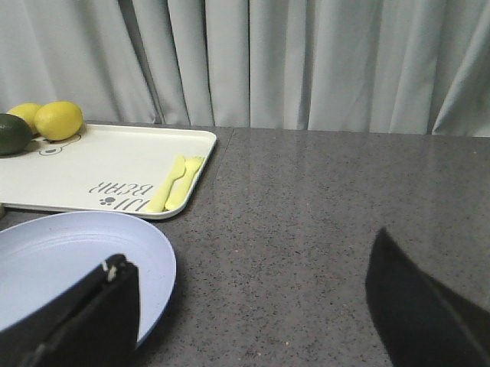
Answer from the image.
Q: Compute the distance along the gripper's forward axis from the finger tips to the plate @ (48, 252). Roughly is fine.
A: 0.26 metres
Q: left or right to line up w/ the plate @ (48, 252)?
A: left
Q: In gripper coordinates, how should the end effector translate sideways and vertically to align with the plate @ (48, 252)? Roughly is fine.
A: left 0.21 metres, then down 0.15 metres
